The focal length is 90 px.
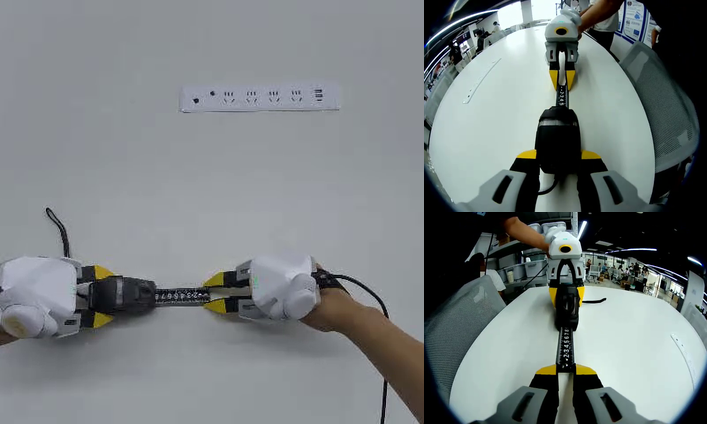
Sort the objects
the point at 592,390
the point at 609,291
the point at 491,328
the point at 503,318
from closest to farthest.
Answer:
the point at 592,390 → the point at 491,328 → the point at 503,318 → the point at 609,291

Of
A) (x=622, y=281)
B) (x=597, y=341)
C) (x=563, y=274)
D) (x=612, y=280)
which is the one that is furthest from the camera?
(x=612, y=280)

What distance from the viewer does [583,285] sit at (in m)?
0.21

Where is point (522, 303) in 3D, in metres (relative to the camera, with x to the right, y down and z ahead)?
(-0.165, -0.065, 0.318)

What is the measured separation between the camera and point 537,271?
1088 mm

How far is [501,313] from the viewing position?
26.4cm

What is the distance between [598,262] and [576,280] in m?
6.27

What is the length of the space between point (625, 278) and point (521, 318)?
504.5 cm

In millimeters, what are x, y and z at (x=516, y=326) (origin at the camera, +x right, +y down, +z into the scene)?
(-124, 13, 206)

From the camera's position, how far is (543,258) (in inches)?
44.20

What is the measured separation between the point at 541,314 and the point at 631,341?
0.23 meters

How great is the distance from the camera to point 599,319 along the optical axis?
0.23 metres

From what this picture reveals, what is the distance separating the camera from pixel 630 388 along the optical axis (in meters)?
0.08

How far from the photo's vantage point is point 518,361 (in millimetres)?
129

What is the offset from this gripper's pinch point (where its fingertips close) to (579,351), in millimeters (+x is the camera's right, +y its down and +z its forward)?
(16, -11, 24)

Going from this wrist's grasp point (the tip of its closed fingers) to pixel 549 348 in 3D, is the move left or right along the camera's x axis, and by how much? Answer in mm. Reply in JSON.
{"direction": "left", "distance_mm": 34}

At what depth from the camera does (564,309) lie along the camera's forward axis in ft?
0.55

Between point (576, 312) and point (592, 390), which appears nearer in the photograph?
point (592, 390)

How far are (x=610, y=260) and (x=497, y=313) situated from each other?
6.57 m

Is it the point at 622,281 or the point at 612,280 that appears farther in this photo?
the point at 612,280

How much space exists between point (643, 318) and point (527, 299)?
0.44 m

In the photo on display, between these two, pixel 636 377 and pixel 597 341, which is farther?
pixel 597 341

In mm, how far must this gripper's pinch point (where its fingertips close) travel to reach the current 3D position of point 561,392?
44

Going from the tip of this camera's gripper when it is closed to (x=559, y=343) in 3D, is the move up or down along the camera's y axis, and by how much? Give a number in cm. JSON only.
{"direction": "up", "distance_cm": 2.4}

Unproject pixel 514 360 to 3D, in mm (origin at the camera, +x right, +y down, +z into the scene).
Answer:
(-88, 66, 129)

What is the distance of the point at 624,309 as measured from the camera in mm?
282

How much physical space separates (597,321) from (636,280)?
4923 millimetres
